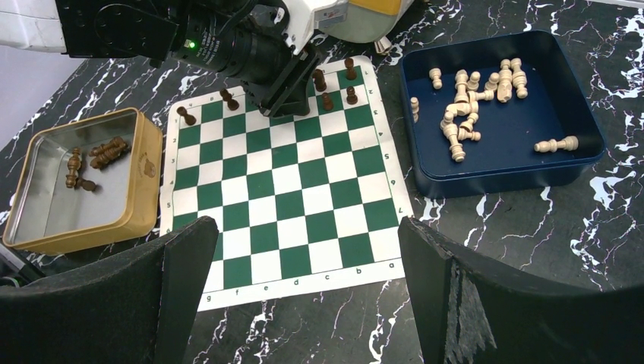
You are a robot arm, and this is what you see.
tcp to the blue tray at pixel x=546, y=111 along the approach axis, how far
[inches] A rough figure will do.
roughly 10 in
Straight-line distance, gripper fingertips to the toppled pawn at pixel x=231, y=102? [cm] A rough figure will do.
roughly 40 cm
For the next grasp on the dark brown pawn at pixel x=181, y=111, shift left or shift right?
left
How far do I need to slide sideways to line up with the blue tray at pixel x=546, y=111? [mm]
right: 291 mm
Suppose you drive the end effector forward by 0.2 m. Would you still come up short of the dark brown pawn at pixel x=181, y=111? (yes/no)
yes
